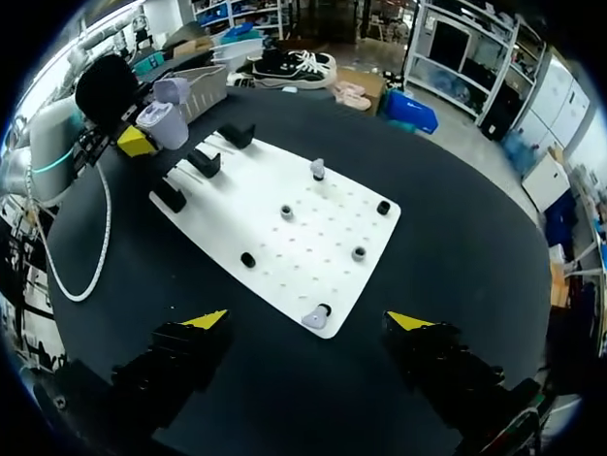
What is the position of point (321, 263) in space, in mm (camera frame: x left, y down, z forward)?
(-16, 32, 183)

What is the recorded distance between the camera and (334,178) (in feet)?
0.754

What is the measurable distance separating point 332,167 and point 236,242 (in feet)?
0.482

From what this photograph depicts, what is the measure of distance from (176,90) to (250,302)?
180 mm

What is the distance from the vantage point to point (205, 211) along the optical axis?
213mm

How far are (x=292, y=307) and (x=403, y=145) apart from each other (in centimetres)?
28.3

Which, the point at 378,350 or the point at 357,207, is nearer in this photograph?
the point at 378,350

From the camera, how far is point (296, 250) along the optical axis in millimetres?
189

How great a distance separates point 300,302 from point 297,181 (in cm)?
13.1

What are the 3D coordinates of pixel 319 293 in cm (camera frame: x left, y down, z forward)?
(-1.4, 5.6, 17.0)

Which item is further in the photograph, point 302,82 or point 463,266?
point 302,82

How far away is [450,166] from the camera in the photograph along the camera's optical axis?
259mm

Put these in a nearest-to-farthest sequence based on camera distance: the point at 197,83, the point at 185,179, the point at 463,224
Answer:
1. the point at 463,224
2. the point at 185,179
3. the point at 197,83

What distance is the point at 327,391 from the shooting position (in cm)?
13.4

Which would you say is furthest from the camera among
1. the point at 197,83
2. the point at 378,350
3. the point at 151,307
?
the point at 197,83

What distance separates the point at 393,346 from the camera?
8.0 cm

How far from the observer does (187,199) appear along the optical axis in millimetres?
224

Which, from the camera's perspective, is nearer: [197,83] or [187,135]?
[187,135]

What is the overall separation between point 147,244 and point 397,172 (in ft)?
1.111

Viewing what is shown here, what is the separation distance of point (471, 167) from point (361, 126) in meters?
0.216

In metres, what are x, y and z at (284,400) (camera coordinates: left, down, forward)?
(0.018, 0.149, 0.131)

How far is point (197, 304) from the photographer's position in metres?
0.173

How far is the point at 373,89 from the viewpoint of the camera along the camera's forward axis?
33.25 inches
